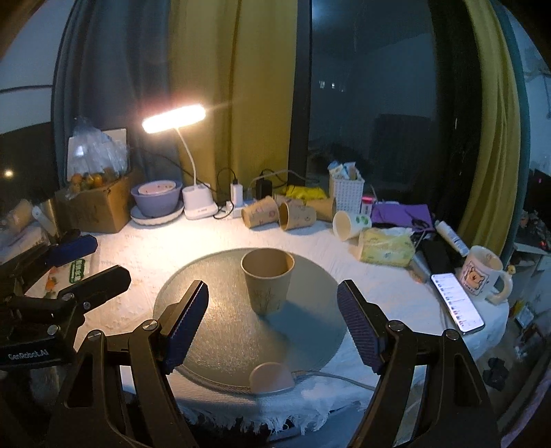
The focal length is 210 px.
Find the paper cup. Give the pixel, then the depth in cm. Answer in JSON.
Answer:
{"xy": [267, 281], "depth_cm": 25.6}

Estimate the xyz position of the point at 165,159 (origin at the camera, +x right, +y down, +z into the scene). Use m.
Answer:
(-0.346, -0.212, 0.597)

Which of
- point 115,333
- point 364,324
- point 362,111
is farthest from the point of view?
point 362,111

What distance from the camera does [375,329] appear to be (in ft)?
0.233

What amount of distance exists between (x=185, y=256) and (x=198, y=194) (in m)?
0.243

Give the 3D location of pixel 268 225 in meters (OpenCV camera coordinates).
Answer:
(-0.013, 0.001, 0.567)

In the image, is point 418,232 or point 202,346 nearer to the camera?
point 202,346

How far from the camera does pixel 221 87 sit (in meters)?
0.512

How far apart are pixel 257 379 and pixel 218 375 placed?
4.9 centimetres

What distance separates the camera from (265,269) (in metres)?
0.318

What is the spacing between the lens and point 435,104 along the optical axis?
0.743m

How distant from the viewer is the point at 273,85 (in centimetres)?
52.8

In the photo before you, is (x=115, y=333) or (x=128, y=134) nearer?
(x=115, y=333)

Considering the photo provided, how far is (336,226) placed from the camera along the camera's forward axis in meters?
0.526

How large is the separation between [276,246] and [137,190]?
17.66 inches

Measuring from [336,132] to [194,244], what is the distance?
73.8 centimetres

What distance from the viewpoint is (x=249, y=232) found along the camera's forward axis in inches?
20.97

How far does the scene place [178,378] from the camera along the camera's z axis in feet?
0.624

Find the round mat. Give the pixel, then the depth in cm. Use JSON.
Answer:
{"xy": [220, 331], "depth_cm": 26.4}
